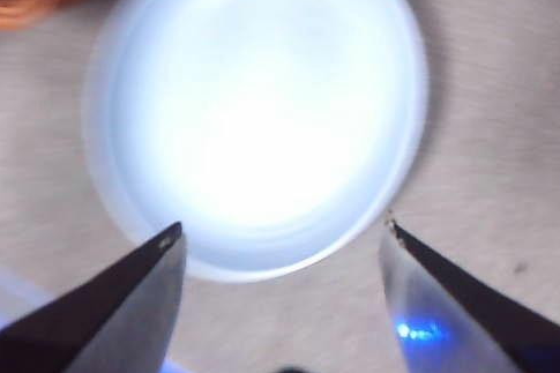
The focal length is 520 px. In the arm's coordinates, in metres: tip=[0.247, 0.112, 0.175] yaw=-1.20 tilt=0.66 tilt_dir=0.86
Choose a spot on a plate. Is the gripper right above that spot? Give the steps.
Plate: at (135, 46)
Going straight down, the gripper lands at: (380, 240)
Offset right in the image: about -0.161 m
Offset up in the image: about 0.126 m
Image right, in the arm's axes = (cos(yaw), sin(yaw)) = (cos(-1.20), sin(-1.20)) = (0.362, -0.932)
Image up, in the arm's axes = (-sin(yaw), cos(yaw)) = (0.932, 0.362)
Move = offset right * image right + offset up * image up = -0.161 * (0.362, -0.932) + 0.126 * (0.932, 0.362) = (0.059, 0.196) m
Goal = tip + move = (0.247, 0.112) + (0.059, 0.196) = (0.306, 0.308) m
Length of the move = sqrt(0.059^2 + 0.196^2) = 0.205 m
Lined up (within 0.02 m)? 0.205 >= 0.02, so no
